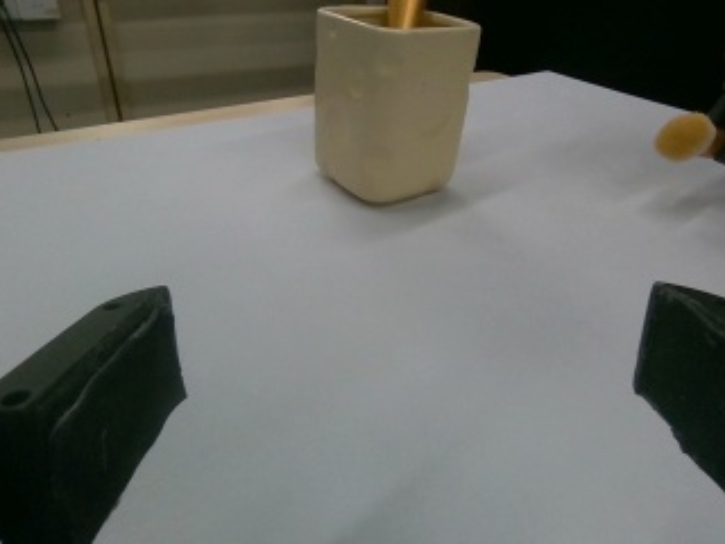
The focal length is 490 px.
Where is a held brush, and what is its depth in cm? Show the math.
Position in the image: (687, 137)
Edge pixels: (692, 114), (692, 157)
Span in pixels = 157 - 114 = 43 px
Real span ≈ 3.0 cm
Distance = focal length * real span / span in pixels = 490 * 3.0 / 43 = 34.2 cm
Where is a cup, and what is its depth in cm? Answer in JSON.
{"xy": [395, 103], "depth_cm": 28.2}
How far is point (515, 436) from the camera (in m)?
0.18
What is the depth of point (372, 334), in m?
0.23
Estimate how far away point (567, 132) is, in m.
0.48
